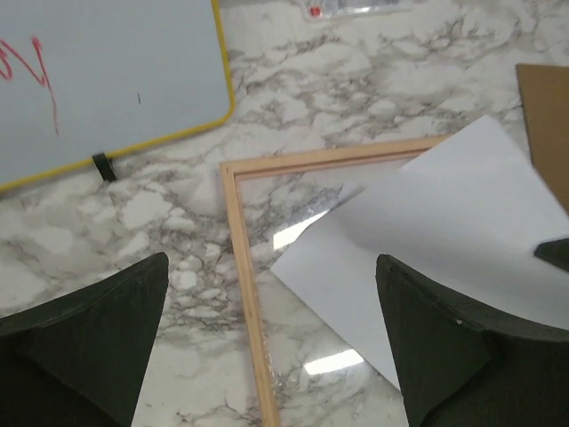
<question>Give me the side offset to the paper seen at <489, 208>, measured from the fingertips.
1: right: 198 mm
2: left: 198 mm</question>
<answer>1</answer>
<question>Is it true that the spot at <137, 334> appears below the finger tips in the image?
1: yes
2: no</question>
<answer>1</answer>
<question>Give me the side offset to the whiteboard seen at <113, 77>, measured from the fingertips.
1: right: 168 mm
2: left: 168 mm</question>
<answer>2</answer>
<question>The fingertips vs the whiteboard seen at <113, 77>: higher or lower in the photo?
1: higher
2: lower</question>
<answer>2</answer>
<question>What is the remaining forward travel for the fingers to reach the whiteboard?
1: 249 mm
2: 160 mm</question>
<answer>1</answer>
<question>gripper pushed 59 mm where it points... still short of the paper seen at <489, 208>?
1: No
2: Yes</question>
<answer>2</answer>
